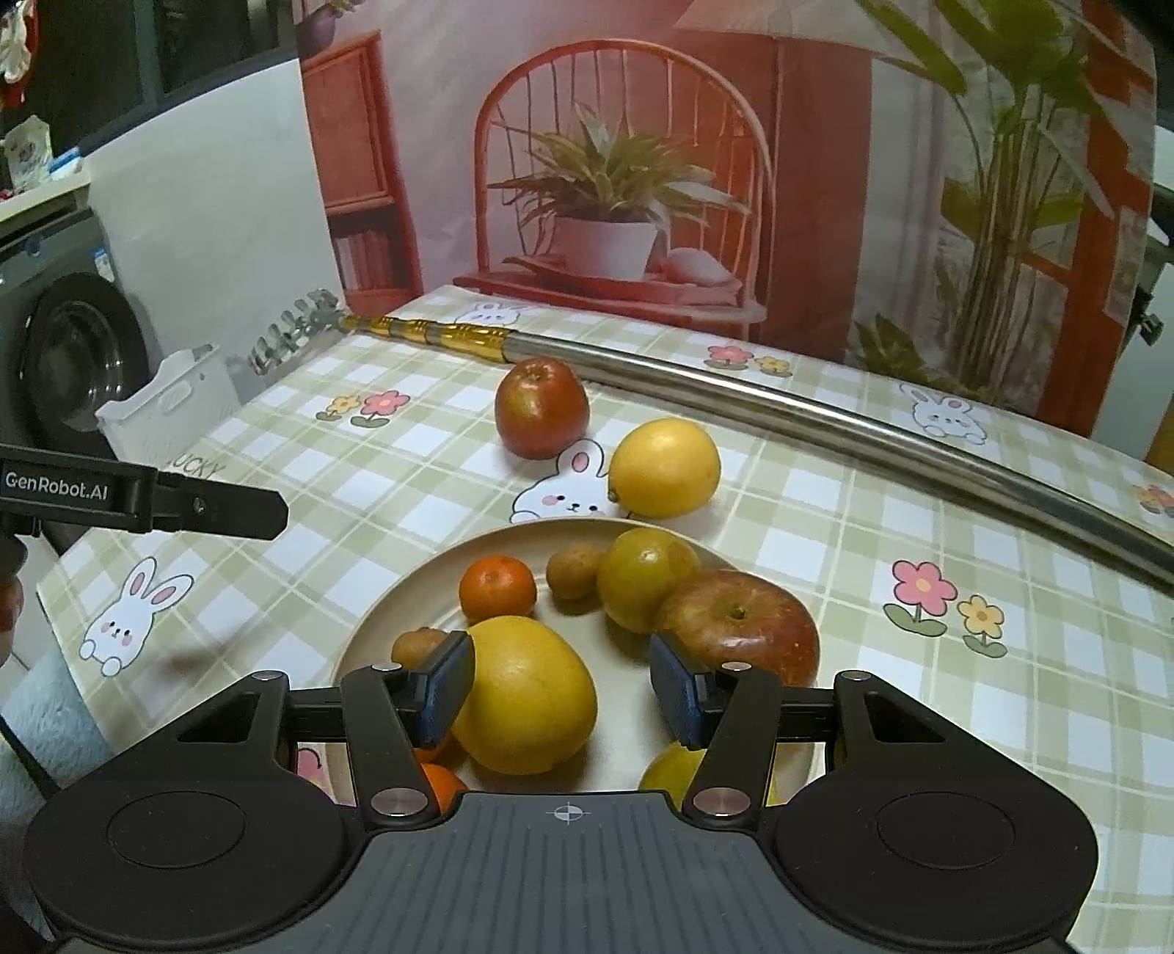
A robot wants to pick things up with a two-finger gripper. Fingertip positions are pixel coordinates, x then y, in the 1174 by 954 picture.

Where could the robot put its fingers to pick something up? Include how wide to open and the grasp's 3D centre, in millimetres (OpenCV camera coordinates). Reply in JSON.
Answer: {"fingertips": [[480, 422], [605, 408]], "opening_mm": 81, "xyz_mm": [-13, -63, 351]}

